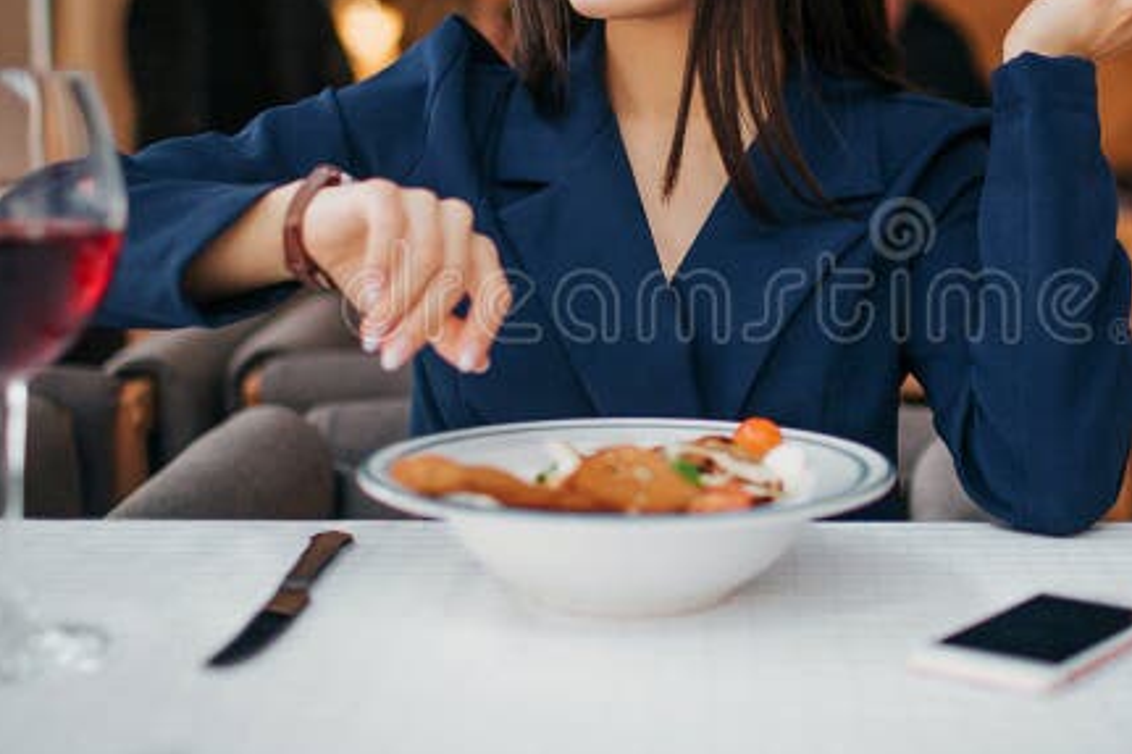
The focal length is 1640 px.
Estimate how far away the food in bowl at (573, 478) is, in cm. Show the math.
Edge pixels: (411, 493), (800, 457)
Real span across the view ≈ 18.4 cm
Span in pixels = √((800 − 411)² + (493 − 457)²) = 391 px
Depth = focal length × real span / span in pixels = 1640 × 18.4 / 391 = 77.2 cm
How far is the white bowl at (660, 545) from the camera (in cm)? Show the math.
Edge pixels: (359, 485), (892, 485)
Real span across the view ≈ 23.1 cm
Span in pixels = 892 − 359 = 533 px
Depth = focal length × real span / span in pixels = 1640 × 23.1 / 533 = 71.1 cm
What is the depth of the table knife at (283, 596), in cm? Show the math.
Edge pixels: (345, 531), (225, 670)
Real span across the view ≈ 8.3 cm
Span in pixels = √((345 − 225)² + (670 − 531)²) = 184 px
Depth = focal length × real span / span in pixels = 1640 × 8.3 / 184 = 74.0 cm
